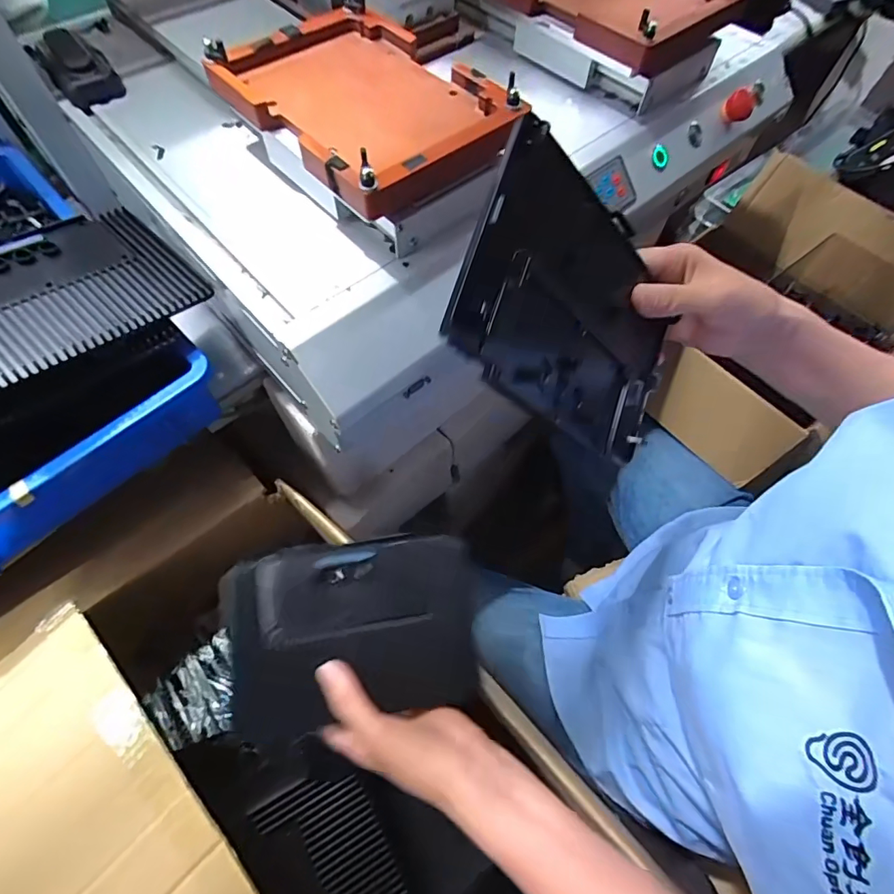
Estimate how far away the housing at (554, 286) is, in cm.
28.7
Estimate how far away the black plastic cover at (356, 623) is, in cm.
40.2
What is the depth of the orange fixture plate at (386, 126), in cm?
38.9
